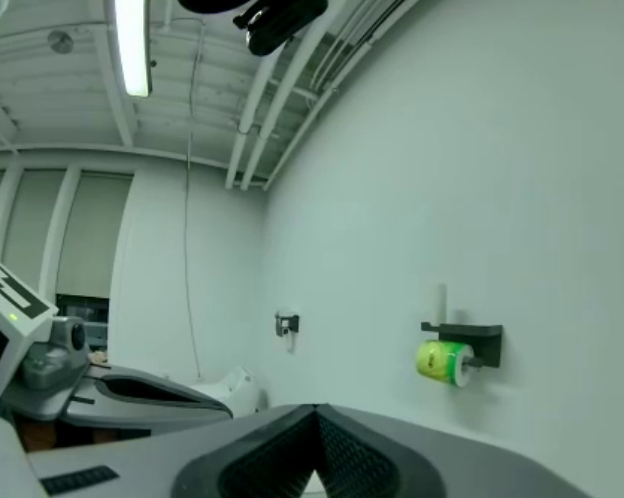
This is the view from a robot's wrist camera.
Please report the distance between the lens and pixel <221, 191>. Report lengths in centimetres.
256.6 cm
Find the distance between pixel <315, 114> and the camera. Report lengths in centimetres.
156.9 cm
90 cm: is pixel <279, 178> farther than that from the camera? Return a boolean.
true
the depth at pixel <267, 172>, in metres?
2.539 m
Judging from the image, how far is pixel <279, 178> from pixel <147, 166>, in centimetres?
158.2 cm
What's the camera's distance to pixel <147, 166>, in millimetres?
2271 mm
